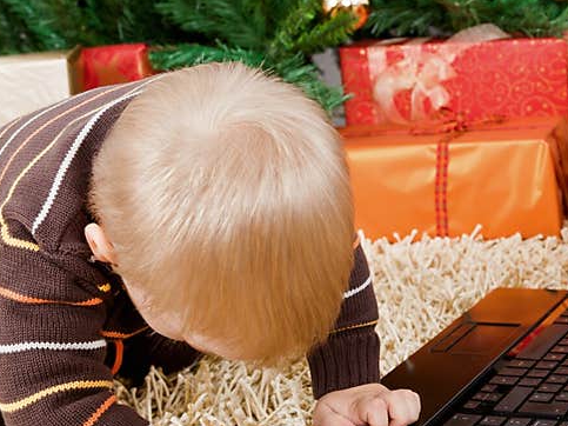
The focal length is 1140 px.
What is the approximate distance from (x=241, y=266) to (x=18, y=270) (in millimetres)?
180

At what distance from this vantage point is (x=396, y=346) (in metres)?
1.10

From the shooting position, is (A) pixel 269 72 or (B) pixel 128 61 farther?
(B) pixel 128 61

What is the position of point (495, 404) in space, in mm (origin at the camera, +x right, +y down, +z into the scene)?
(150, 136, 802)

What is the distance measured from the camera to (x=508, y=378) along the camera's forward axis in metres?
0.85

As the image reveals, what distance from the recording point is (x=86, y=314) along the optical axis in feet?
2.43

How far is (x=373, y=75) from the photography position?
5.37 ft

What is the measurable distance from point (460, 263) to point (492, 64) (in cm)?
36

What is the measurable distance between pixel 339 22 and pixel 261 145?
93 centimetres

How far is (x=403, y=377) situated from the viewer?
89 cm

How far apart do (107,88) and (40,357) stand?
25cm

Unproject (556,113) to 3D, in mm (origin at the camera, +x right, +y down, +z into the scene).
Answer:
(385, -140, 1609)

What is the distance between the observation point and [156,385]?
1.04 m

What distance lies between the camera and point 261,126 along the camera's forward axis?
63 centimetres

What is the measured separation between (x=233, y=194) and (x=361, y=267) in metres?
0.34

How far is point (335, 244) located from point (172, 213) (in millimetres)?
94

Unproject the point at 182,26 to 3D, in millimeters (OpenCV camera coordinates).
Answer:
(-143, -263, 1631)

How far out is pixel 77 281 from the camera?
2.40ft

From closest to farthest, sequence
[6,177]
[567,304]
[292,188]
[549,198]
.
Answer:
[292,188] → [6,177] → [567,304] → [549,198]

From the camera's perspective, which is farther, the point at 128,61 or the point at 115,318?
the point at 128,61

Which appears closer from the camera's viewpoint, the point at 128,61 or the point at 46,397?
the point at 46,397

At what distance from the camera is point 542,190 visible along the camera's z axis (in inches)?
58.4

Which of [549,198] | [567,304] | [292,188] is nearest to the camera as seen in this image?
[292,188]
